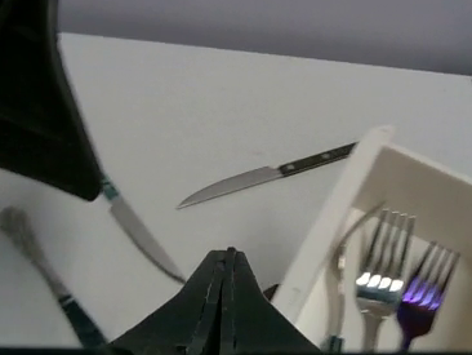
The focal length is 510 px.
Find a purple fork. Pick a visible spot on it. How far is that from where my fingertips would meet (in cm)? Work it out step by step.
Where the fingertips would meet: at (226, 264), depth ≈ 14.9 cm
Purple fork: at (430, 280), depth ≈ 32.2 cm
Ahead = object depth − fingertip depth = 32.2 − 14.9 = 17.3 cm
Right of the fingertips ≈ 12.3 cm
Down from the fingertips ≈ 3.0 cm
Straight-line distance = √(ahead² + right² + down²) = √(17.3² + 12.3² + 3.0²) = 21.4 cm
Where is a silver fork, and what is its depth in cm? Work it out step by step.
Location: (381, 283)
Opposite edges: (359, 274), (404, 287)
Size in the image = √((404 − 359)² + (287 − 274)²) = 47 px
Physical size ≈ 2.9 cm
Depth = focal length × physical size / size in the image = 510 × 2.9 / 47 = 31.5 cm
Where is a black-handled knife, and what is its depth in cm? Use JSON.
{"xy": [254, 177], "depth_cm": 54.9}
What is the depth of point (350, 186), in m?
0.28
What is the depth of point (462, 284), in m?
0.33
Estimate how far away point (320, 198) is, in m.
0.55
